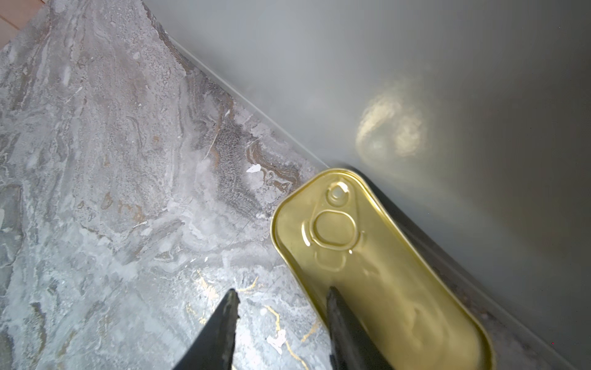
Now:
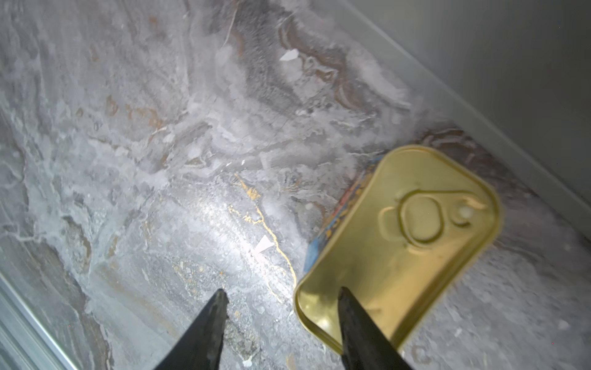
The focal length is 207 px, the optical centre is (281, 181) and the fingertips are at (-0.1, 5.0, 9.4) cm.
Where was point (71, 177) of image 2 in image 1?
[54, 263]
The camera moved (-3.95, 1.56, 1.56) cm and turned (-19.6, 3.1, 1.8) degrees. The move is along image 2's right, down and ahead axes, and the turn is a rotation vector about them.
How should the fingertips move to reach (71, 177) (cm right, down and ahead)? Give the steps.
Same point in image 1: (54, 263)
Lens distortion: small, but non-square pixels can throw off triangulation
Depth ≈ 18.9 cm
Right of the camera = (x - centre x) * depth / focal length = (71 - 281) * 18.9 / 207 = -19.2 cm
Down from the camera = (y - centre y) * depth / focal length = (177 - 181) * 18.9 / 207 = -0.4 cm
From the fingertips = (right, down, depth) - fingertips = (-19.2, -0.4, 18.9) - (-0.1, 5.0, 9.4) = (-19.1, -5.4, 9.5) cm
Between the fingers? no
